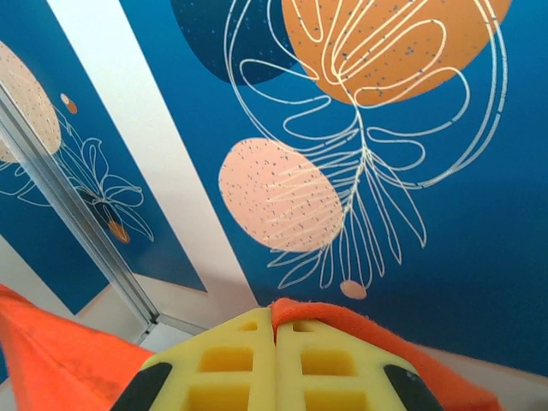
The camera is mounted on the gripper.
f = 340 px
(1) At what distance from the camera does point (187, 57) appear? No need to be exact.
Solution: approximately 14 inches
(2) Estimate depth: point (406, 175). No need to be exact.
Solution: approximately 12 inches
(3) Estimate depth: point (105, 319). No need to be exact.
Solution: approximately 31 inches
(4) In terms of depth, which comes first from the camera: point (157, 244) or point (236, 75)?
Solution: point (236, 75)
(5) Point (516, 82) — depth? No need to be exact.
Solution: approximately 9 inches
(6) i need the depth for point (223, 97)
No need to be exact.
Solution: approximately 14 inches
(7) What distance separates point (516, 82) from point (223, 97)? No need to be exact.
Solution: approximately 10 inches
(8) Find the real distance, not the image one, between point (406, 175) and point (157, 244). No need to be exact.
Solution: approximately 20 inches
